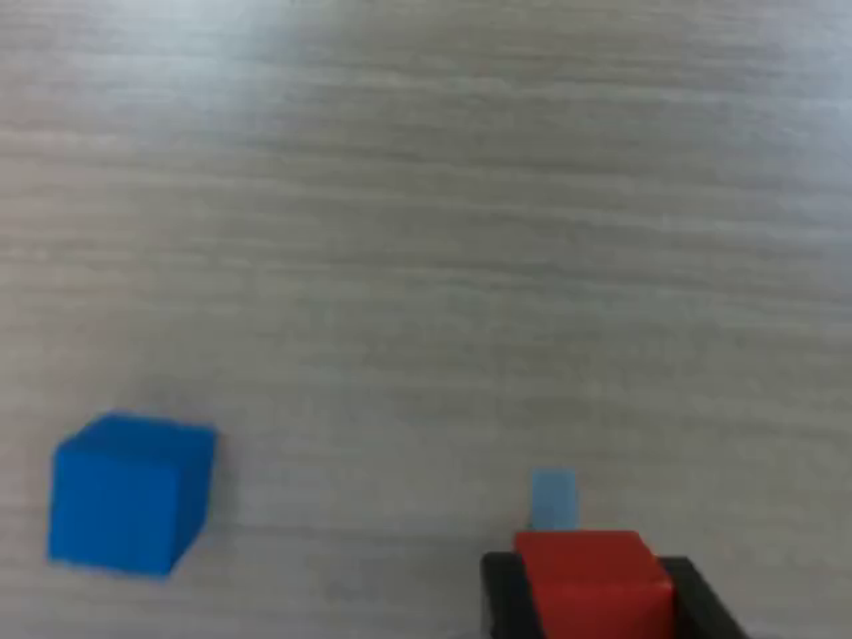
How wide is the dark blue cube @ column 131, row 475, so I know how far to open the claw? 1.3 in.
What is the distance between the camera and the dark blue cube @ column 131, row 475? 6.4 in.
